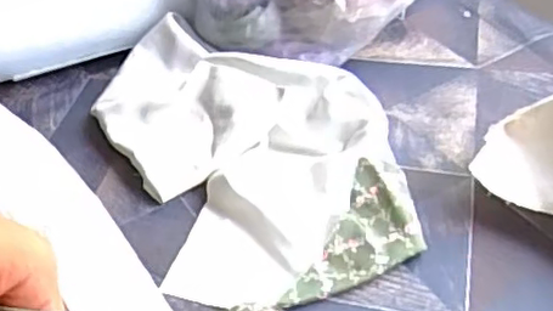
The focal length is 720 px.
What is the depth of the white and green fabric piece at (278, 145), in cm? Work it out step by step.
Endpoints: (171, 15), (288, 309)
Real span ≈ 31.9 cm
Span in pixels = √((288 - 171)² + (309 - 15)²) = 316 px
Distance = focal length × real span / span in pixels = 720 × 31.9 / 316 = 72.7 cm
